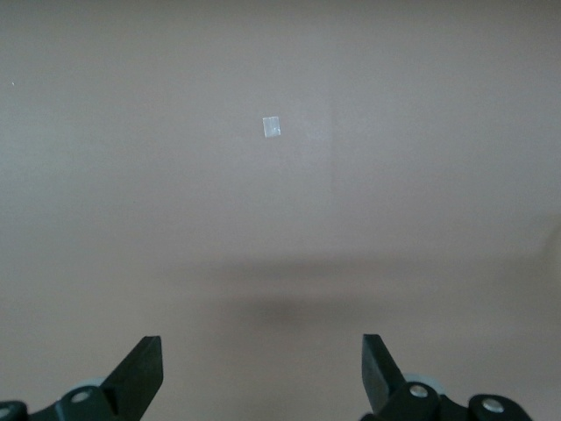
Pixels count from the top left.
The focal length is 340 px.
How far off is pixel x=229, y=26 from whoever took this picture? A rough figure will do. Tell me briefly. About 51 cm from the camera.
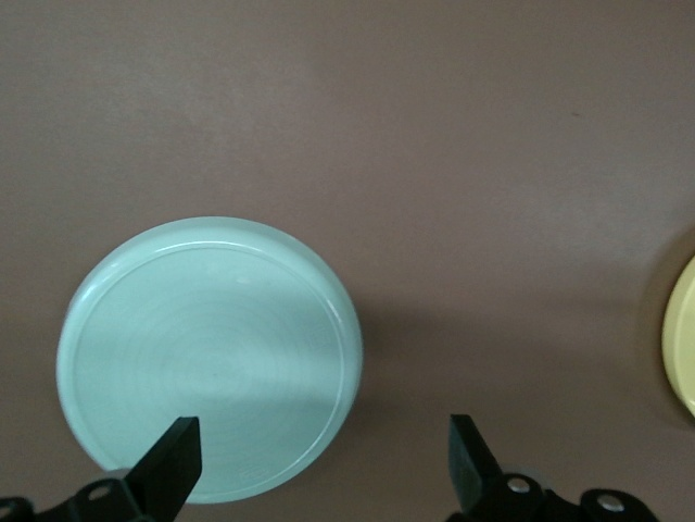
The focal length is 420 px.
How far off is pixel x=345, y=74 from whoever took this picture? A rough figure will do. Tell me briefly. About 25 cm from the camera.
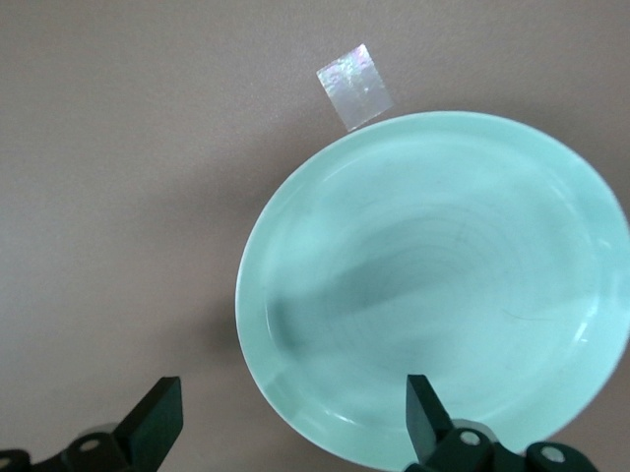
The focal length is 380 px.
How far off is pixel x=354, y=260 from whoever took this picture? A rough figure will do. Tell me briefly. About 18 cm from the camera.
